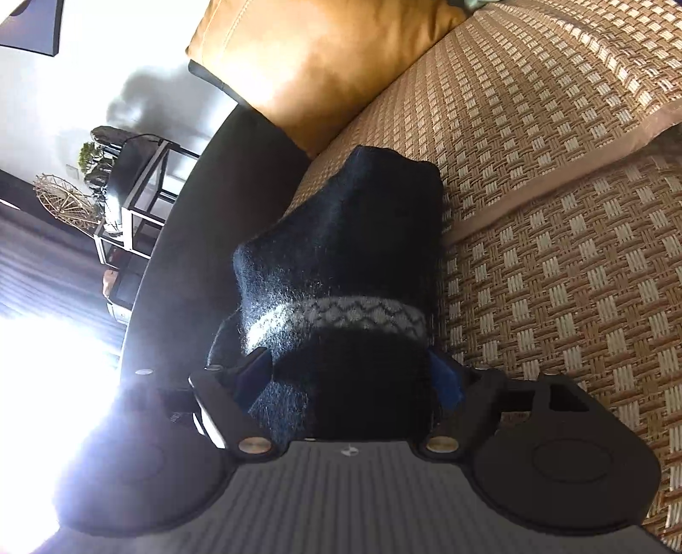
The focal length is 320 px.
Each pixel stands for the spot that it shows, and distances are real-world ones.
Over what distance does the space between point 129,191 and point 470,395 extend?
3.282 feet

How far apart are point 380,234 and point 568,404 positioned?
112 millimetres

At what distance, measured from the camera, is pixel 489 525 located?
0.037m

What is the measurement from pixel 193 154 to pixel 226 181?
0.432 meters

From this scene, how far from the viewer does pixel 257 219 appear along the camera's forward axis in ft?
2.049

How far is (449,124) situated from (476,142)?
5.0 cm

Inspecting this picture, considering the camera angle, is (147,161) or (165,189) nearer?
(147,161)

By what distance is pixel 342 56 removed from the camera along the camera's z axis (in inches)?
14.72

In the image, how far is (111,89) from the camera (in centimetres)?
66.1

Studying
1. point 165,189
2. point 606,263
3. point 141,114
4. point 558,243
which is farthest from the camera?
point 165,189

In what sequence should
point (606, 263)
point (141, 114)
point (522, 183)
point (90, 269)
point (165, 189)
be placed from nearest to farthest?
1. point (606, 263)
2. point (522, 183)
3. point (141, 114)
4. point (165, 189)
5. point (90, 269)

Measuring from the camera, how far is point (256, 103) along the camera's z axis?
1.660ft

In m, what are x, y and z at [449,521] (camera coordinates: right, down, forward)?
(0.016, 0.038, 0.039)

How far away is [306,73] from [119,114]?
857 millimetres

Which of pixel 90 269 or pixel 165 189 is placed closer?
pixel 165 189

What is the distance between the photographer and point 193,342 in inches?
19.82

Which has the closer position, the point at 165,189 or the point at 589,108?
the point at 589,108

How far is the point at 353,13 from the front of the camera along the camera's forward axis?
31.1 cm

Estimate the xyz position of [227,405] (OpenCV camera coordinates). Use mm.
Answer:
(-32, 31, 73)

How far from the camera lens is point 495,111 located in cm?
18.4

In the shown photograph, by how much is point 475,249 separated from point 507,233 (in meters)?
0.021

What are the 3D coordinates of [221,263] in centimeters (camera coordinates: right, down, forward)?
(-24.5, -4.0, 56.9)

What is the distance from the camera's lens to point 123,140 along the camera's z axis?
71.2 cm
